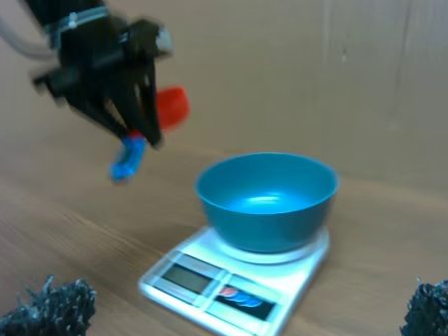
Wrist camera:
> whats the distance gripper tips -> the blue bowl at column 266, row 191
Approximately 37.3 centimetres
> whats the distance gripper tips -> the scale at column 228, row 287
Approximately 26.2 centimetres
> whats the distance gripper tips -> the orange scoop
Approximately 30.1 centimetres
